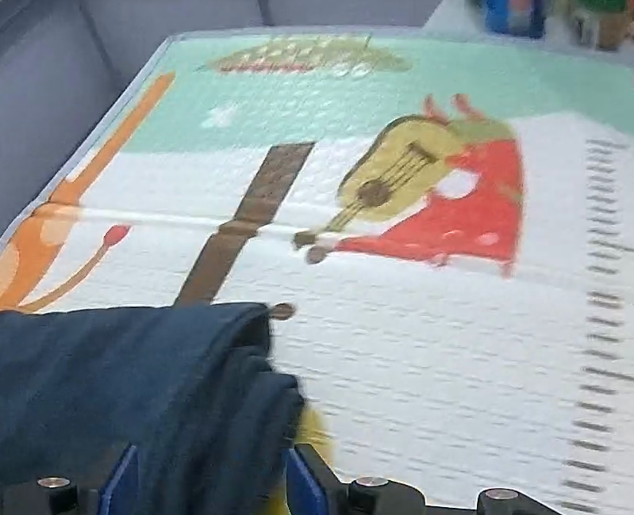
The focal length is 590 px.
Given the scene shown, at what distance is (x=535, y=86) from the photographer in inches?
18.09

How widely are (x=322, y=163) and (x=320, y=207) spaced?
0.048 m

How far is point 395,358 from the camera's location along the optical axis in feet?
0.999

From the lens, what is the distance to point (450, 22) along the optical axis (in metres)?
0.566

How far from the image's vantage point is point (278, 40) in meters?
0.562

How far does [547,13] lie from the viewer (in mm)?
505

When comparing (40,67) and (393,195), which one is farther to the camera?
(40,67)

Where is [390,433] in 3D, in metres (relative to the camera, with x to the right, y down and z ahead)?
(0.037, 0.084, 0.278)

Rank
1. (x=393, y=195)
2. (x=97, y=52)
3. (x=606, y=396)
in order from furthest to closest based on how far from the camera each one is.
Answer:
(x=97, y=52)
(x=393, y=195)
(x=606, y=396)

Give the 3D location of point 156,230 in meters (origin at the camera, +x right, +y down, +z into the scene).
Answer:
(-0.111, -0.020, 0.402)

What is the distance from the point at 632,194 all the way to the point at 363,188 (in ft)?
0.624

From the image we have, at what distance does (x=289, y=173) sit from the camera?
1.388 ft

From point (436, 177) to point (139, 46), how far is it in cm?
142.4

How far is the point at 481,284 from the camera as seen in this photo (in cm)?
32.9

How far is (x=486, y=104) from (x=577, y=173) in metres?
0.100

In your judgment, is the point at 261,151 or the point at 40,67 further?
the point at 40,67

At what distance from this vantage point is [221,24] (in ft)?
4.717

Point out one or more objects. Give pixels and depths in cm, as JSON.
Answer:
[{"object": "mat", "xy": [536, 330], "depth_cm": 30.4}]
